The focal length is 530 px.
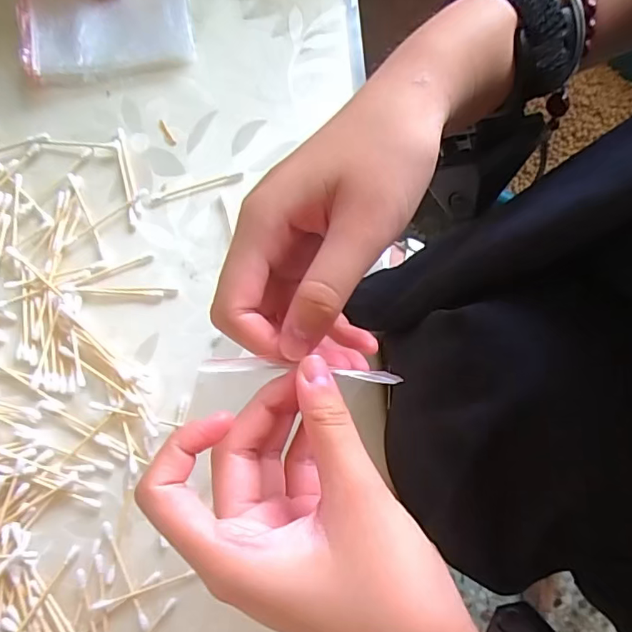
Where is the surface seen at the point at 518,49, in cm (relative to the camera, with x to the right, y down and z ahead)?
(8.3, -10.7, 23.0)

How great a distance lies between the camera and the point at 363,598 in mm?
146

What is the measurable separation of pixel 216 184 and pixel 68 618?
0.299 m

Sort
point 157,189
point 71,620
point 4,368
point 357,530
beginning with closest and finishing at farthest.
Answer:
point 357,530 → point 71,620 → point 4,368 → point 157,189

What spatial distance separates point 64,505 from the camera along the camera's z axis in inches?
12.72

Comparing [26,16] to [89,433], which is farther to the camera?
[26,16]

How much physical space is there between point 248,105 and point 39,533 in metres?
0.327

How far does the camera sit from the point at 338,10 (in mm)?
420

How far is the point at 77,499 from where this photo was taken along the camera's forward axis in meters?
0.323

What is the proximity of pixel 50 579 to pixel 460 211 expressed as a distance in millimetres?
325

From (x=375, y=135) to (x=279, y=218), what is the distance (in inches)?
1.75

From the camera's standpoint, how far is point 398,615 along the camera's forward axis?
5.65 inches

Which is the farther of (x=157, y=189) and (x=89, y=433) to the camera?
(x=157, y=189)

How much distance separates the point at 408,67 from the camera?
0.209m

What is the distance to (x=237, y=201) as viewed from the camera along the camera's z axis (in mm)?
387

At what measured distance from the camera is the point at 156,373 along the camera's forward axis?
0.349 meters

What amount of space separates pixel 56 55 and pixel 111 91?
4.4 centimetres

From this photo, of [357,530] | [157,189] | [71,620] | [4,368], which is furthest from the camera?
[157,189]

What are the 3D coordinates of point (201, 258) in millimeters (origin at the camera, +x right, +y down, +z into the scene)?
(-80, -38, 376)

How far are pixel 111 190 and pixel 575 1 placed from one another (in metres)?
0.297

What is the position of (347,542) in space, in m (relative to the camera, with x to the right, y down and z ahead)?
(0.010, 0.070, 0.155)

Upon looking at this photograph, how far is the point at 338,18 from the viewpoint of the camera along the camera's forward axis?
420mm

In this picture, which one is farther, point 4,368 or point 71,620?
point 4,368
